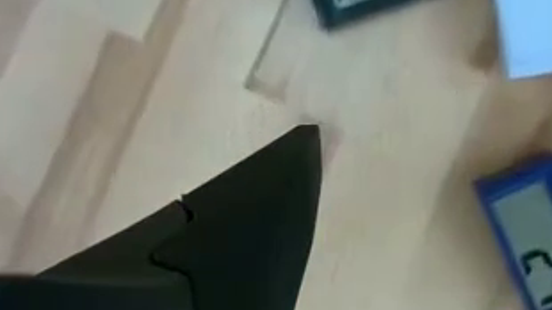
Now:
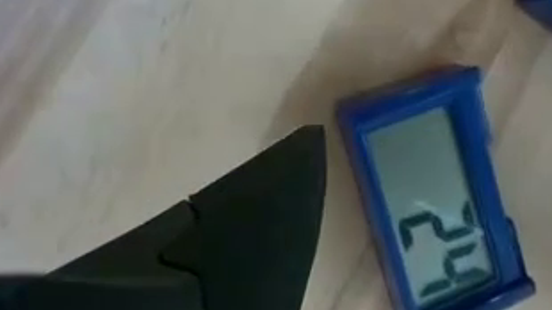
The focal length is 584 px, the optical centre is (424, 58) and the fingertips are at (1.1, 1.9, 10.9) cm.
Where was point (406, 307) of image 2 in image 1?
out of view
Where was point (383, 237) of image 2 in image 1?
[511, 268]
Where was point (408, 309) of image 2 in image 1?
out of view
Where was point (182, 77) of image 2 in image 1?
[381, 179]
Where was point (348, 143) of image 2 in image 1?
[482, 208]
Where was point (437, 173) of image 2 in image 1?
[543, 224]
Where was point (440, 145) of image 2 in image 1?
[543, 205]
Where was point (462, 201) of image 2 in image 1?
out of view
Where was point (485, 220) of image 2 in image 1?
out of view
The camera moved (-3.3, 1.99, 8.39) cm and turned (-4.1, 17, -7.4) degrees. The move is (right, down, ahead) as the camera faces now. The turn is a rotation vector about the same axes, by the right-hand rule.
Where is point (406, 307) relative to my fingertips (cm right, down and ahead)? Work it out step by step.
Match in image 1: out of view, so can't triangulate
Depth by eye ≈ 14.0 cm
Right of the camera = (x - centre x) × depth / focal length = (406 - 424) × 14.0 / 584 = -0.4 cm
Down from the camera = (y - centre y) × depth / focal length = (307 - 58) × 14.0 / 584 = 6.0 cm
From the fingertips = (right, down, depth) - fingertips = (-0.4, 6.0, 14.0) - (1.1, 1.9, 10.9) = (-1.5, 4.1, 3.1) cm
Between the fingers? no
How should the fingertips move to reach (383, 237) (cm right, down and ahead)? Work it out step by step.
Match in image 1: (511, 268)
Lens distortion: small
Corrected for the turn = (511, 268) rotated by (4.1, -17, 7.4) degrees = (312, 221)
Shift in x = 312 - 383 = -71 px
Pixels from centre = 312 - 424 = -112 px
Depth = (focal length × move right - pixels from centre × move ahead) / shift = (584 × (-3.3) - (-112) × 8.39) / (-71) = (-1927.2 - (-939.68)) / (-71) = -987.52 / (-71) = 13.9 cm
Right of the camera = (x - centre x) × depth / focal length = (383 - 424) × 13.9 / 584 = -1.0 cm
Down from the camera = (y - centre y) × depth / focal length = (237 - 58) × 13.9 / 584 = 4.3 cm
From the fingertips = (right, down, depth) - fingertips = (-1.0, 4.3, 13.9) - (1.1, 1.9, 10.9) = (-2.1, 2.4, 3.0) cm
Between the fingers? no
